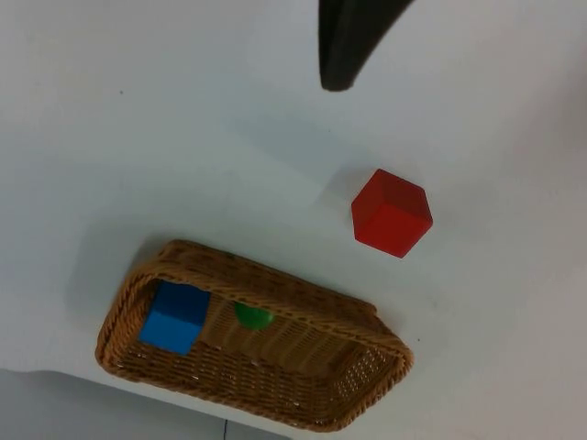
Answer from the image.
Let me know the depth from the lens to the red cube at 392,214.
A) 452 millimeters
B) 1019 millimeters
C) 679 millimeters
A
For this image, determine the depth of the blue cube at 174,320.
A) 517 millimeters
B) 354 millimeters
A
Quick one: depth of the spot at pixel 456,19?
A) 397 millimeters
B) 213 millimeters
A
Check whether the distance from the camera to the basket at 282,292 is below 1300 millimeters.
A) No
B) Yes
B
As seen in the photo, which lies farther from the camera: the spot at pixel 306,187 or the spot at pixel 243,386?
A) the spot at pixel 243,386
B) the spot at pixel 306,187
A
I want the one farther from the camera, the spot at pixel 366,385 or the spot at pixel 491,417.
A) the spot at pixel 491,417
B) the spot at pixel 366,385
A
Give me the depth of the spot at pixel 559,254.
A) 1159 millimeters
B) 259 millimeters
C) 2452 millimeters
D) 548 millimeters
D
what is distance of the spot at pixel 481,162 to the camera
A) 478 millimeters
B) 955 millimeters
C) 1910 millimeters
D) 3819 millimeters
A
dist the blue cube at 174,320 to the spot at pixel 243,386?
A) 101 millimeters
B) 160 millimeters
B
